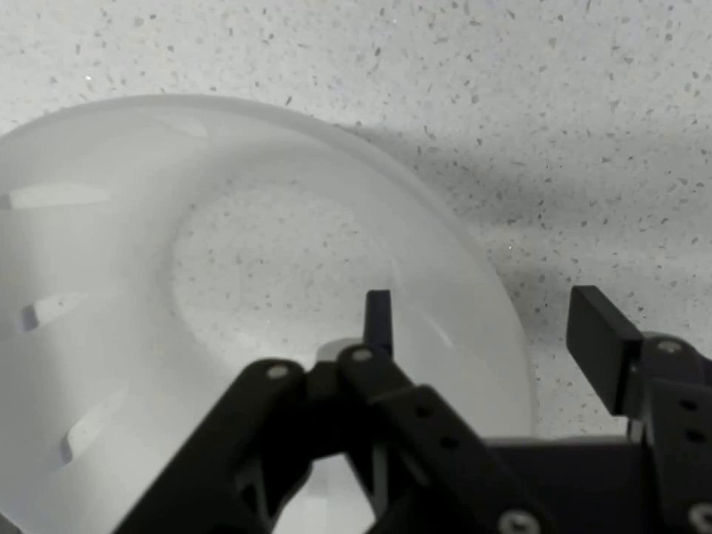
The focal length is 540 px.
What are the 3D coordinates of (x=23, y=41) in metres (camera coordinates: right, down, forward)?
(-0.131, -0.089, 0.219)

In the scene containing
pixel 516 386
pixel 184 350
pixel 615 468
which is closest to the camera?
pixel 615 468

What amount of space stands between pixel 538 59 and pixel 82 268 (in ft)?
0.657

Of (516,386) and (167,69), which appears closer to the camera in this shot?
(516,386)

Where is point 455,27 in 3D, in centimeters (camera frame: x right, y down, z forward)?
(3.7, -8.9, 19.8)

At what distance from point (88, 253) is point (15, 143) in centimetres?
9.4

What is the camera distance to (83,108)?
13.8 centimetres

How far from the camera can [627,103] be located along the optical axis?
0.664ft

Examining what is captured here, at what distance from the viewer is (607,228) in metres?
0.225

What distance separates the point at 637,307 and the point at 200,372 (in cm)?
21.3

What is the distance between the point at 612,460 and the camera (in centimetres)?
8.7

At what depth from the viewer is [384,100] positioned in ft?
0.697

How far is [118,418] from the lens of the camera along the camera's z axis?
0.250m

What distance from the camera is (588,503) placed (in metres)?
0.079

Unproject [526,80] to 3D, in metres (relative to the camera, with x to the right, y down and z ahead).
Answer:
(0.065, -0.071, 0.203)

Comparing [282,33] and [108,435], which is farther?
[108,435]

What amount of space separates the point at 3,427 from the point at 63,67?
140mm

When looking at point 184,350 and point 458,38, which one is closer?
point 458,38

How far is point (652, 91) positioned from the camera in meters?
0.200

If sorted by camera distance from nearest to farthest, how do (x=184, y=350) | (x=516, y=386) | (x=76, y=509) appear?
1. (x=516, y=386)
2. (x=76, y=509)
3. (x=184, y=350)

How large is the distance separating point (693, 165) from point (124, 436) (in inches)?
10.57

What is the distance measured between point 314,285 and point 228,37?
110 millimetres

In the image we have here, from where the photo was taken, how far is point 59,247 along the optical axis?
215 mm
